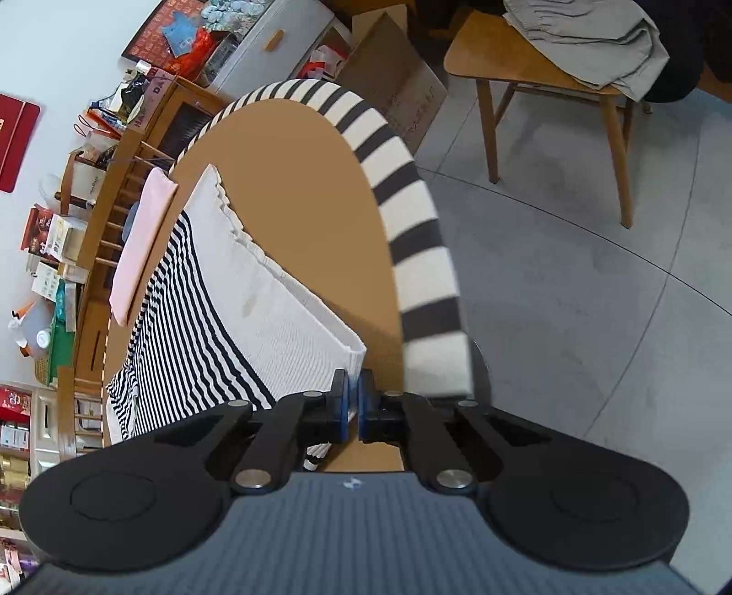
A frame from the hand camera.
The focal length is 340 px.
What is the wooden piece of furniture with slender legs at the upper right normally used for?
Sitting on

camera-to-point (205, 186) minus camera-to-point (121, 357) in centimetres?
Approximately -15.5 cm.

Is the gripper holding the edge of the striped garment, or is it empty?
Holding the garment's edge

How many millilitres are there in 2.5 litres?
There are 2,500 millilitres in 2.5 litres.

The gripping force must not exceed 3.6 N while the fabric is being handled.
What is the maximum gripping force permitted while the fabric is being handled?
The maximum permitted gripping force is 3.6 N.

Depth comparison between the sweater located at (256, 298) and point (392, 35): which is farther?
Point (392, 35).

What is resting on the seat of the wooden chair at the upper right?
A grey folded cloth

